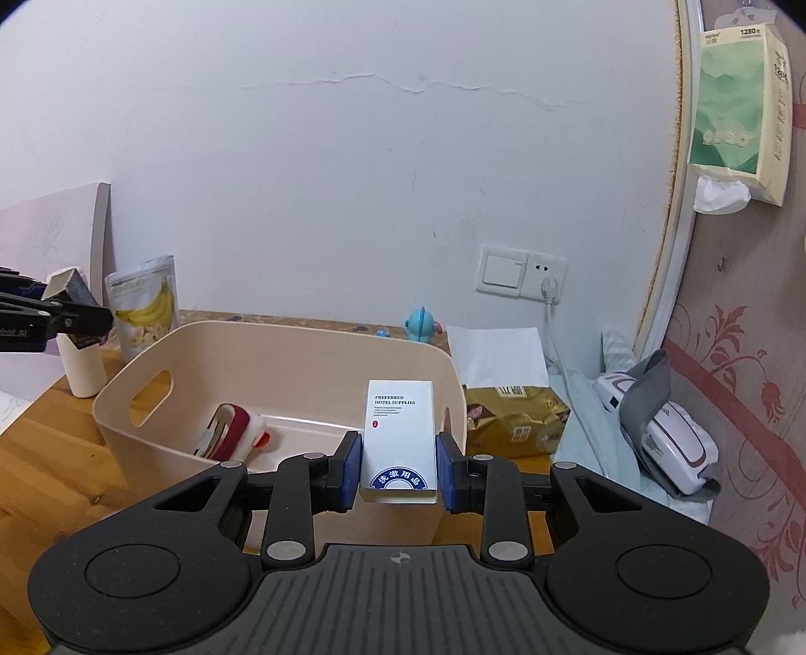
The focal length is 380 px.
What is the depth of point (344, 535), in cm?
23.1
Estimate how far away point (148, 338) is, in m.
0.491
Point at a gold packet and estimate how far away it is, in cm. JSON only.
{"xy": [510, 421], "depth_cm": 37.6}
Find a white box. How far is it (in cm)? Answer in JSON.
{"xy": [398, 465], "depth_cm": 13.3}
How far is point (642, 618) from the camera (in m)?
0.035
